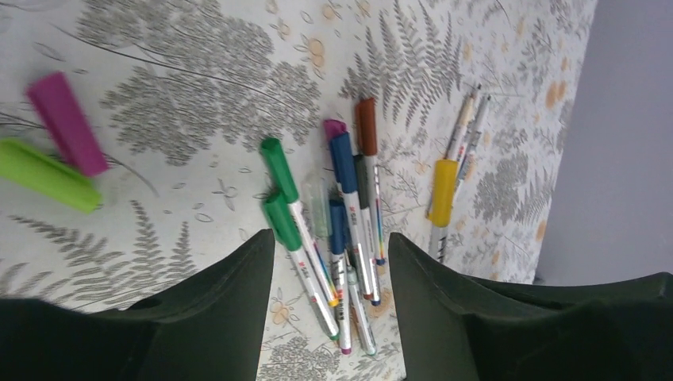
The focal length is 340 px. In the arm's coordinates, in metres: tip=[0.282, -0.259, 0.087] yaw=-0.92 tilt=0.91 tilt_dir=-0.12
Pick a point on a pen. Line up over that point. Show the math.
Pen: at (276, 212)
Where the gripper would land: (246, 199)
Gap right in the picture ~ 0.015 m
Gap up in the picture ~ -0.009 m
Picture right, in the arm's axes = (cos(yaw), sin(yaw)) = (cos(-0.92), sin(-0.92)) = (0.606, -0.796)
Picture up, in the arm's axes = (-sin(yaw), cos(yaw)) = (0.796, 0.606)
Move = gap right * picture right + gap up * picture up = 0.015 * (0.606, -0.796) + (-0.009) * (0.796, 0.606) = (0.002, -0.017) m
New position = tip + move = (0.282, -0.259) + (0.002, -0.017) = (0.284, -0.276) m
Length of the move = sqrt(0.002**2 + (-0.017)**2) = 0.017 m
Lined up to begin with (within 0.02 m)? 0.017 < 0.02, so yes
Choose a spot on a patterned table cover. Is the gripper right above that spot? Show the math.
Patterned table cover: at (201, 75)
Where the gripper would land: (246, 199)
Gap right in the picture ~ -0.019 m
Gap up in the picture ~ 0.070 m
Picture right, in the arm's axes = (cos(yaw), sin(yaw)) = (cos(-0.92), sin(-0.92)) = (0.606, -0.796)
Picture up, in the arm's axes = (-sin(yaw), cos(yaw)) = (0.796, 0.606)
Move = gap right * picture right + gap up * picture up = -0.019 * (0.606, -0.796) + 0.070 * (0.796, 0.606) = (0.044, 0.058) m
New position = tip + move = (0.282, -0.259) + (0.044, 0.058) = (0.326, -0.201) m
Length of the move = sqrt(0.044**2 + 0.058**2) = 0.073 m
Lined up (within 0.02 m)? 0.073 >= 0.02, so no
